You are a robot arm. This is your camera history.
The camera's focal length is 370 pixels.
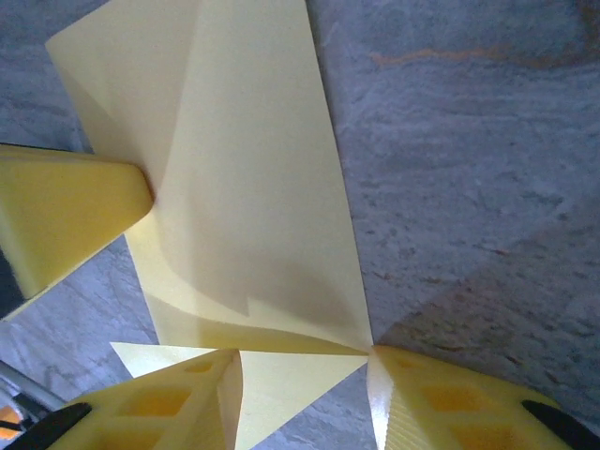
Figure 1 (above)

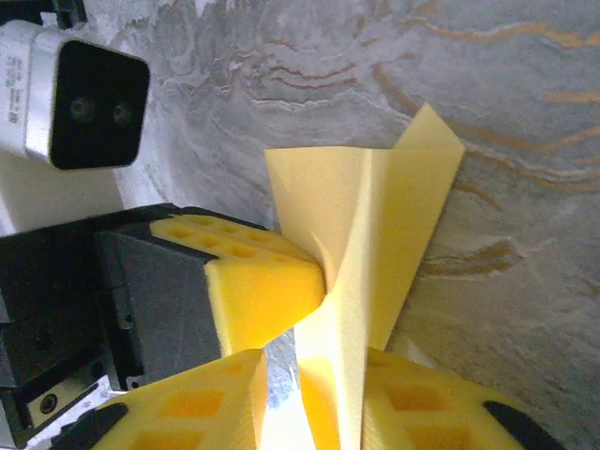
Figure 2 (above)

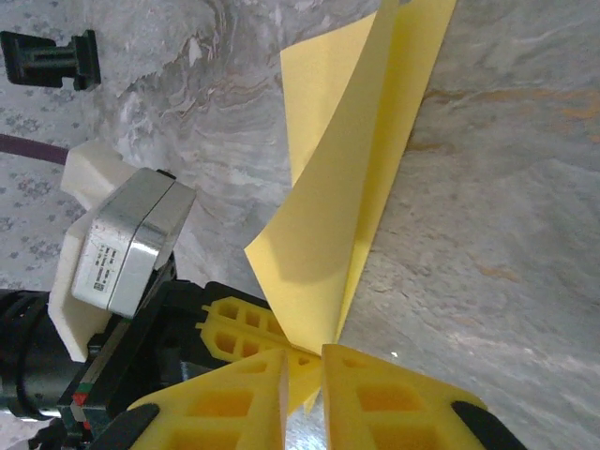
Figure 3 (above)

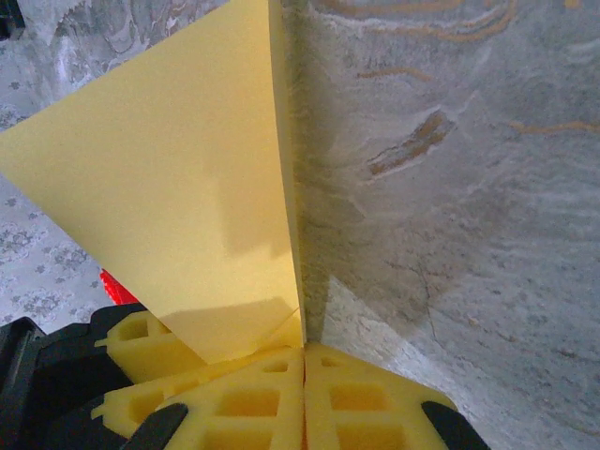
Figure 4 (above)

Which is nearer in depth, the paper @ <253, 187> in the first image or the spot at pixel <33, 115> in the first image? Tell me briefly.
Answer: The paper @ <253, 187> in the first image.
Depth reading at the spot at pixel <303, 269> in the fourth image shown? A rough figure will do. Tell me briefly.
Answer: Close to 13 cm.
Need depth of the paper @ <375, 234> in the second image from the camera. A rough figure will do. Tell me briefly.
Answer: 10 cm.
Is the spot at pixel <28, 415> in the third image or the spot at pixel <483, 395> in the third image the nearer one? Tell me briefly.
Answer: Pretty sure it's the spot at pixel <483, 395> in the third image.
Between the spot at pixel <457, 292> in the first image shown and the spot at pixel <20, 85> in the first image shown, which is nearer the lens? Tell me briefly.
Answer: The nearer one is the spot at pixel <457, 292> in the first image shown.
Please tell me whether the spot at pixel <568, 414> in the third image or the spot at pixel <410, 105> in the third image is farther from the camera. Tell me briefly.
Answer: Farther: the spot at pixel <410, 105> in the third image
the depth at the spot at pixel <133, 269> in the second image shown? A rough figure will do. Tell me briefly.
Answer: About 12 cm.
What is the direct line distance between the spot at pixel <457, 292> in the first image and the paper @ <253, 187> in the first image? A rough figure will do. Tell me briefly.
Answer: Approximately 5 cm.
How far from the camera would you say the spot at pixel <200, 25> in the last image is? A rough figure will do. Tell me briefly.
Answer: About 8 cm from the camera.
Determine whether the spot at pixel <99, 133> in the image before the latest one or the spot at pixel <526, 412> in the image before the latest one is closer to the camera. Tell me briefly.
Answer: Looks like the spot at pixel <526, 412> in the image before the latest one.
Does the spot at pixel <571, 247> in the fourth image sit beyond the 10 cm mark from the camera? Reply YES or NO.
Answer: NO
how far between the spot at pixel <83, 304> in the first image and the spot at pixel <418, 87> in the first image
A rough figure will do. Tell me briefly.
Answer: My estimate is 20 cm.
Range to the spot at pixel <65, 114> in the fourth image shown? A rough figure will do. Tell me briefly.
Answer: About 9 cm from the camera.
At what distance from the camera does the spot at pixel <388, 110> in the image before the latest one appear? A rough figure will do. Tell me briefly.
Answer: That's 13 cm.
